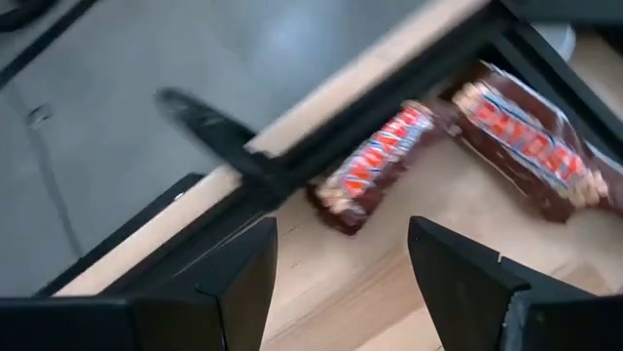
<question>How far forward until the jaws are level with the dark frame rail @ (321, 136)? A rough figure will do.</question>
<answer>3 inches.</answer>
<question>As seen by the hand camera, should the hand move up or down to line up on the dark frame rail @ (321, 136)?</question>
<answer>Up.</answer>
